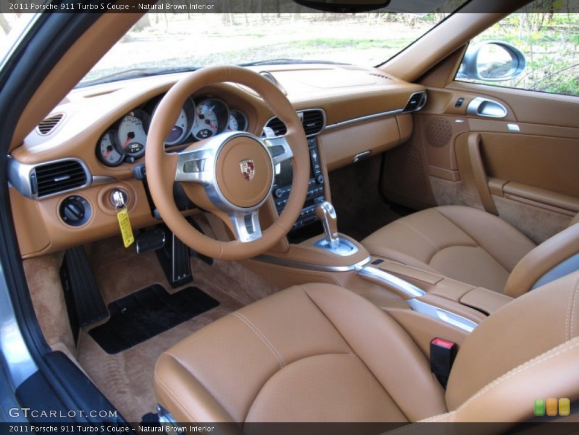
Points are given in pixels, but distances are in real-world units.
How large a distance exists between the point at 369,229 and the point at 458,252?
1.02 m

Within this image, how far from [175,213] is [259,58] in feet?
5.09

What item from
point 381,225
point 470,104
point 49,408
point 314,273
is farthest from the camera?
point 381,225

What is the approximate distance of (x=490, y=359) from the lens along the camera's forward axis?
0.91 m

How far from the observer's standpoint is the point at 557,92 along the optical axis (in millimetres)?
2334

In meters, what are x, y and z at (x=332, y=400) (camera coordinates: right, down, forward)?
(0.11, 0.48, 1.25)

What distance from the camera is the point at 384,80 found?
281cm

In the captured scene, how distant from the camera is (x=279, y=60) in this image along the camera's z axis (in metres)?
2.79

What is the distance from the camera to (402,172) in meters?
3.08

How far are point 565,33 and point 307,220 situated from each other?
150 cm

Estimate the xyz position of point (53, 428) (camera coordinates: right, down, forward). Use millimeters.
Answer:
(-673, 601, 1364)

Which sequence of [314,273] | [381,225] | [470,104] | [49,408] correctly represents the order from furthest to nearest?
[381,225]
[470,104]
[314,273]
[49,408]

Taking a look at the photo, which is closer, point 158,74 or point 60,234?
point 60,234

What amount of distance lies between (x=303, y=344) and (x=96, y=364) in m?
1.06

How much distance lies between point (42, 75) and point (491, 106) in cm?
218

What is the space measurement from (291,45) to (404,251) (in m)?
1.34

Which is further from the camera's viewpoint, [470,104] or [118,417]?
[470,104]

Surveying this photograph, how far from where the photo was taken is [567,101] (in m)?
2.26

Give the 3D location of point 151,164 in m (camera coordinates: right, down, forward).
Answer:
(-0.39, -0.15, 1.36)

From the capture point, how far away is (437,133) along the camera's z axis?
2.79m

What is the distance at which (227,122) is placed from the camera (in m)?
1.85

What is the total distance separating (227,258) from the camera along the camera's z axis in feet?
4.88

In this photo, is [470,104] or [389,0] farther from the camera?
[470,104]
